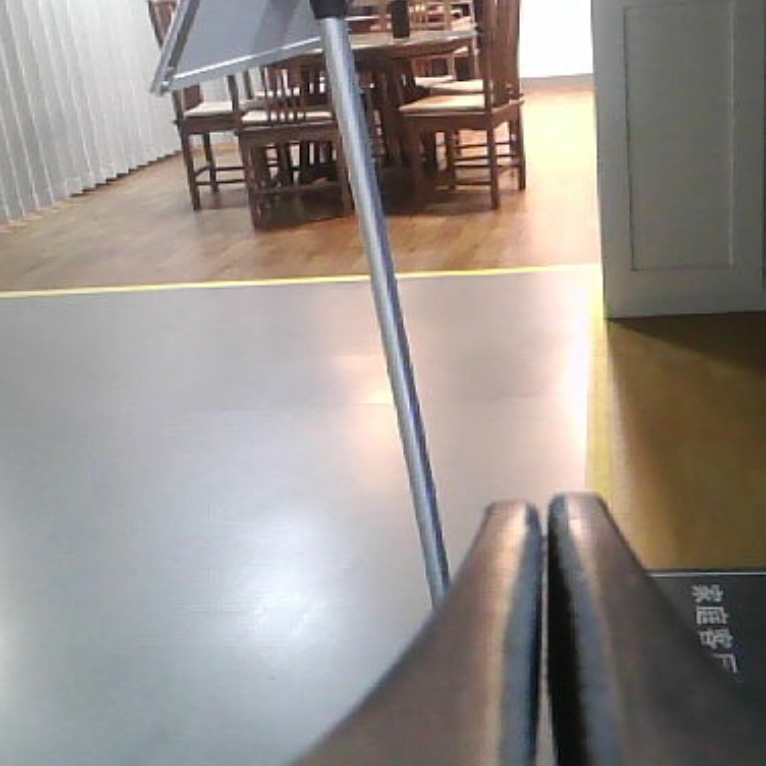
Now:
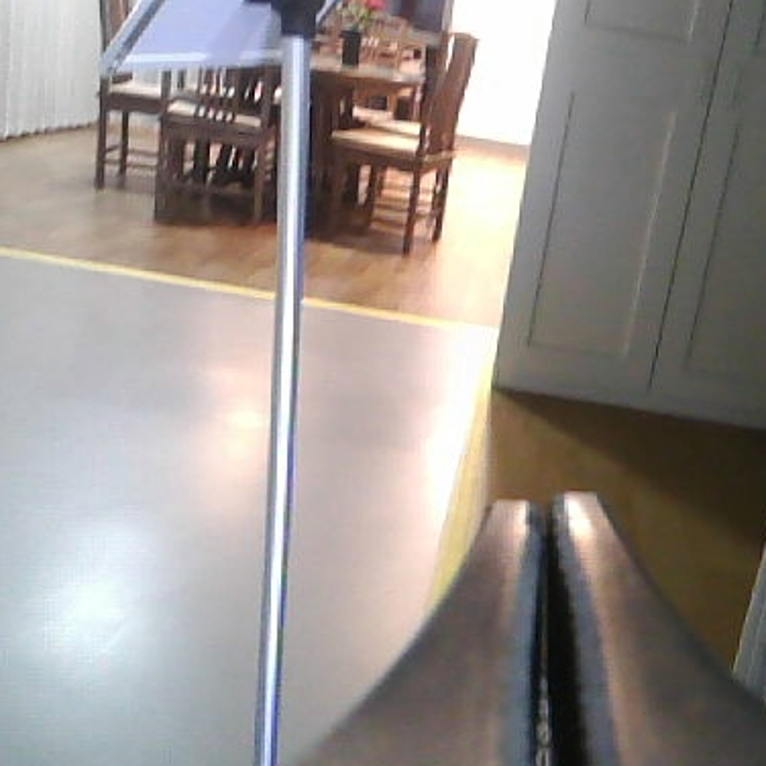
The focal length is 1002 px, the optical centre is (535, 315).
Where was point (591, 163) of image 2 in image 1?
[658, 75]
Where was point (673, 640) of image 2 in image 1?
on the gripper
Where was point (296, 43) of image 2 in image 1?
[331, 22]
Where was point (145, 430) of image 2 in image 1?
[289, 427]
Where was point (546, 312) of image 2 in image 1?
[644, 235]
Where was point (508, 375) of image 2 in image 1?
[619, 305]
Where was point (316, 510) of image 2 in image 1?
[462, 470]
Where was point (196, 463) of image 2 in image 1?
[342, 448]
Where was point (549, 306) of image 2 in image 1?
[645, 229]
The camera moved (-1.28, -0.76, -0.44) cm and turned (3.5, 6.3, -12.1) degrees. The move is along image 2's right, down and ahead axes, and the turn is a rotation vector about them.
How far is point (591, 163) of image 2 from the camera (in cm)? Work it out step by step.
In image 1: (658, 75)
Lens distortion: small
Corrected for the turn = (658, 75) rotated by (-3.5, -6.3, 12.1) degrees = (587, 159)
Parallax in x = 587 − 591 = -4 px, too small to triangulate
Depth by eye ≈ 290.3 cm
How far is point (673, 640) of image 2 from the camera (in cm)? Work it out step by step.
In image 1: it moves with the camera, so can't triangulate
Depth by eye ≈ 8.4 cm
